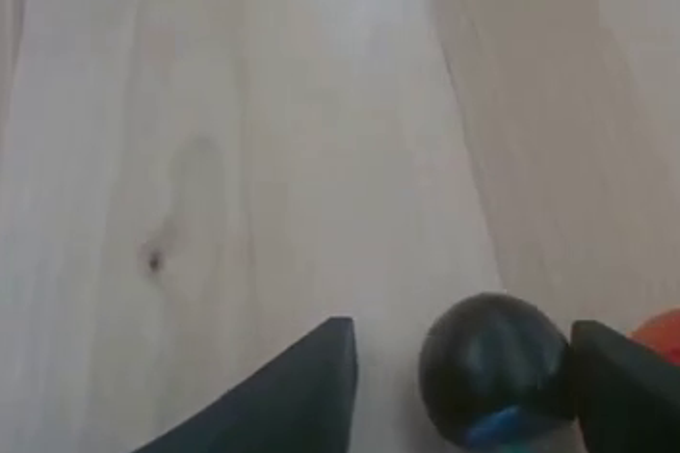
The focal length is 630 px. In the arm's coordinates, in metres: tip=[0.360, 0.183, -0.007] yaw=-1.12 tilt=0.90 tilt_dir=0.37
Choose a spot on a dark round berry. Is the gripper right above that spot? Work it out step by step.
Dark round berry: at (494, 373)
Going straight down, the gripper lands at: (472, 353)
Offset right in the picture ≈ 0.001 m
Offset up in the picture ≈ -0.006 m
Picture right, in the arm's axes = (cos(yaw), sin(yaw)) = (cos(-1.12), sin(-1.12)) = (0.436, -0.900)
Picture up, in the arm's axes = (-sin(yaw), cos(yaw)) = (0.900, 0.436)
Move = offset right × picture right + offset up × picture up = 0.001 × (0.436, -0.900) + (-0.006) × (0.900, 0.436) = (-0.005, -0.004) m
New position = tip + move = (0.360, 0.183) + (-0.005, -0.004) = (0.355, 0.179) m
Distance to move = √((-0.005)² + (-0.004)²) = 0.006 m
Lined up (within 0.02 m)? 0.006 < 0.02, so yes
